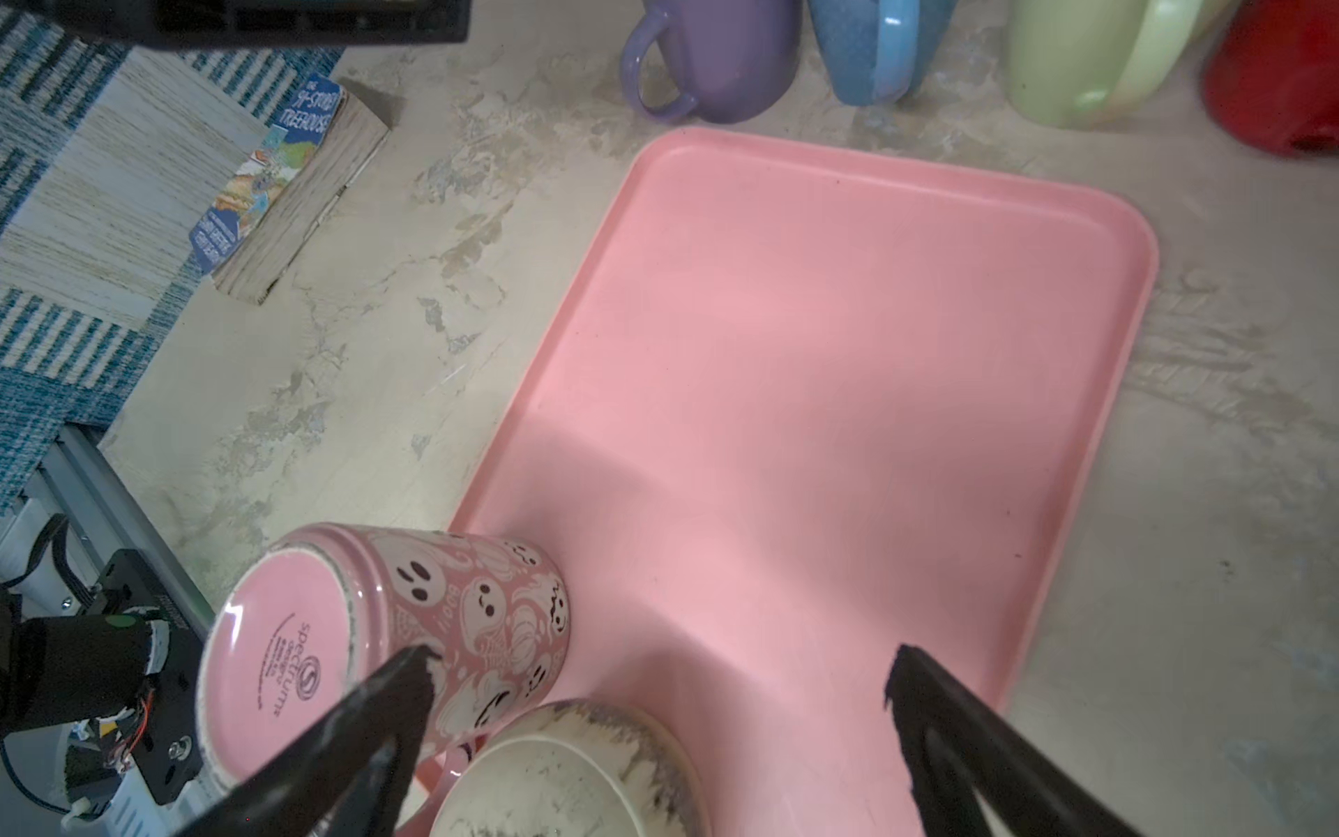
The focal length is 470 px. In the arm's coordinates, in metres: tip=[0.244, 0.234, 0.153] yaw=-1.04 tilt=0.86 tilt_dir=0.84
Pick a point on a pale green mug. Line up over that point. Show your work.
Pale green mug: pixel (1090, 54)
Where the gripper would land: (757, 627)
Error right in the picture ≈ 0.159 m
Error up in the picture ≈ 0.209 m
Picture right, in the arm's axes = (cos(yaw), sin(yaw)) = (cos(-1.04), sin(-1.04)) = (0.506, -0.862)
Picture up, in the arm's axes = (-sin(yaw), cos(yaw)) = (0.862, 0.506)
Move = error right × picture right + error up × picture up = 0.159 × (0.506, -0.862) + 0.209 × (0.862, 0.506) = (0.261, -0.031) m
Goal = tip + move = (0.244, 0.234) + (0.261, -0.031) = (0.505, 0.203) m
Length of the move = √(0.261² + (-0.031)²) = 0.263 m
Lined up already (within 0.02 m)? 0.263 ≥ 0.02, so no
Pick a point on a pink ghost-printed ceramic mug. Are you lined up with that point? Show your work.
Pink ghost-printed ceramic mug: pixel (346, 594)
Where the gripper would land: (757, 627)
Error right in the picture ≈ -0.115 m
Error up in the picture ≈ 0.015 m
Picture right, in the arm's axes = (cos(yaw), sin(yaw)) = (cos(-1.04), sin(-1.04)) = (0.506, -0.862)
Picture up, in the arm's axes = (-sin(yaw), cos(yaw)) = (0.862, 0.506)
Move = error right × picture right + error up × picture up = -0.115 × (0.506, -0.862) + 0.015 × (0.862, 0.506) = (-0.045, 0.107) m
Goal = tip + move = (0.244, 0.234) + (-0.045, 0.107) = (0.199, 0.341) m
Length of the move = √((-0.045)² + 0.107²) = 0.116 m
Lined up (within 0.02 m)? 0.116 ≥ 0.02, so no
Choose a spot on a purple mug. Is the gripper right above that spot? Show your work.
Purple mug: pixel (727, 42)
Where the gripper would land: (757, 627)
Error right in the picture ≈ 0.012 m, after correcting for the viewing angle (in raw pixels, the point is left of the landing spot)
Error up in the picture ≈ 0.273 m
Picture right, in the arm's axes = (cos(yaw), sin(yaw)) = (cos(-1.04), sin(-1.04)) = (0.506, -0.862)
Picture up, in the arm's axes = (-sin(yaw), cos(yaw)) = (0.862, 0.506)
Move = error right × picture right + error up × picture up = 0.012 × (0.506, -0.862) + 0.273 × (0.862, 0.506) = (0.241, 0.128) m
Goal = tip + move = (0.244, 0.234) + (0.241, 0.128) = (0.485, 0.362) m
Length of the move = √(0.241² + 0.128²) = 0.273 m
Lined up (within 0.02 m)? 0.273 ≥ 0.02, so no
